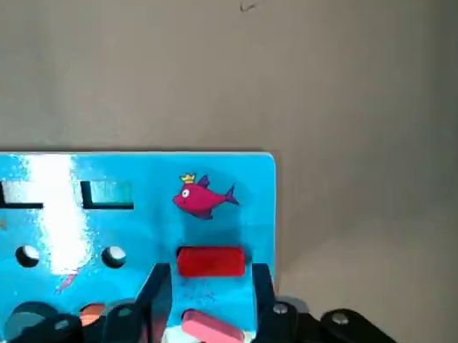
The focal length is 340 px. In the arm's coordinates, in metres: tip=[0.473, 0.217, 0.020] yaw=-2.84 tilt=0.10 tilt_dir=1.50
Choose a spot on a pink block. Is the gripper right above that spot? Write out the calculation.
Pink block: at (220, 337)
Spot straight below the gripper: (215, 266)
Offset right in the image ~ 0.001 m
Offset up in the image ~ -0.040 m
Image right, in the arm's axes = (cos(yaw), sin(yaw)) = (cos(-2.84), sin(-2.84)) = (-0.955, -0.297)
Image up, in the arm's axes = (-sin(yaw), cos(yaw)) = (0.297, -0.955)
Move = offset right * image right + offset up * image up = 0.001 * (-0.955, -0.297) + (-0.040) * (0.297, -0.955) = (-0.013, 0.038) m
New position = tip + move = (0.473, 0.217) + (-0.013, 0.038) = (0.460, 0.255) m
Distance to move = sqrt((-0.013)**2 + 0.038**2) = 0.040 m
Lined up (within 0.02 m)? 0.040 >= 0.02, so no
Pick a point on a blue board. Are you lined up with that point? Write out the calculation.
Blue board: at (125, 210)
Spot straight below the gripper: (215, 266)
Offset right in the image ~ -0.045 m
Offset up in the image ~ 0.027 m
Image right, in the arm's axes = (cos(yaw), sin(yaw)) = (cos(-2.84), sin(-2.84)) = (-0.955, -0.297)
Image up, in the arm's axes = (-sin(yaw), cos(yaw)) = (0.297, -0.955)
Move = offset right * image right + offset up * image up = -0.045 * (-0.955, -0.297) + 0.027 * (0.297, -0.955) = (0.051, -0.012) m
New position = tip + move = (0.473, 0.217) + (0.051, -0.012) = (0.524, 0.205) m
Distance to move = sqrt(0.051**2 + (-0.012)**2) = 0.052 m
Lined up (within 0.02 m)? 0.052 >= 0.02, so no
